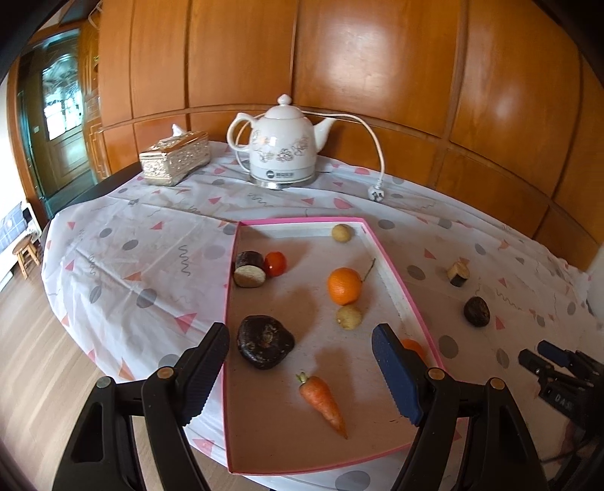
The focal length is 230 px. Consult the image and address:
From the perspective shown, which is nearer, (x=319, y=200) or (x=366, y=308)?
(x=366, y=308)

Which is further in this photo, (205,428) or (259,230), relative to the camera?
(259,230)

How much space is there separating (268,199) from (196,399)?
389 mm

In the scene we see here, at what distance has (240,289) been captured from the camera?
0.836 ft

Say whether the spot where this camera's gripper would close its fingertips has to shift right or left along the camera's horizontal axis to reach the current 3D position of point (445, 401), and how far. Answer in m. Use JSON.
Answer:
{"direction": "right", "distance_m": 0.047}

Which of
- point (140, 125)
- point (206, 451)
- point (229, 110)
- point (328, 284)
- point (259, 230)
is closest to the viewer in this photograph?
point (206, 451)

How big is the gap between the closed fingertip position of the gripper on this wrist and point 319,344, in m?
0.094

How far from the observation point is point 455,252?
1.145 feet

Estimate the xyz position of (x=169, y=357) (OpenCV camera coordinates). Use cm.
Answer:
(-12.7, 9.3, 18.7)

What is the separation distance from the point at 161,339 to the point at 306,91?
0.576 metres

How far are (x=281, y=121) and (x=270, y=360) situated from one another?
0.413 m

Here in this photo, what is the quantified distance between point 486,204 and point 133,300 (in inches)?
29.15

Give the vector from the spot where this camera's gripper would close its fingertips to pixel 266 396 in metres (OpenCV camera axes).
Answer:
(-0.028, 0.077, 0.040)

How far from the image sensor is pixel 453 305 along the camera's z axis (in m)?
0.259

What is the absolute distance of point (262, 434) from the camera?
14.5cm

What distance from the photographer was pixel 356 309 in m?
0.216

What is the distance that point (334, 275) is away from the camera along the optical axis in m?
0.234

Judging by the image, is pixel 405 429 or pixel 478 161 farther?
pixel 478 161

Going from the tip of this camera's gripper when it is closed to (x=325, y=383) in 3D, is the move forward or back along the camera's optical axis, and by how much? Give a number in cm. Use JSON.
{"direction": "forward", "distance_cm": 3.8}

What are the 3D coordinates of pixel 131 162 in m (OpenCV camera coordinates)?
(-0.795, -0.472, 0.809)

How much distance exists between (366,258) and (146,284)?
11.62 inches

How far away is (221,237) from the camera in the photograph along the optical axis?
13.06 inches

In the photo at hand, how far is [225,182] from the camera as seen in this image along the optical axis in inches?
18.54

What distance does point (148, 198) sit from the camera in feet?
1.402

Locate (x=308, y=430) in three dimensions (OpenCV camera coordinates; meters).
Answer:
(0.007, 0.134, 0.150)

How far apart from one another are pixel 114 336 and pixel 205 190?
0.345 metres

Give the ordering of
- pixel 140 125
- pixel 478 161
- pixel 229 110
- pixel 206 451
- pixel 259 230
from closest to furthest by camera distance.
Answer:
pixel 206 451 < pixel 259 230 < pixel 478 161 < pixel 229 110 < pixel 140 125
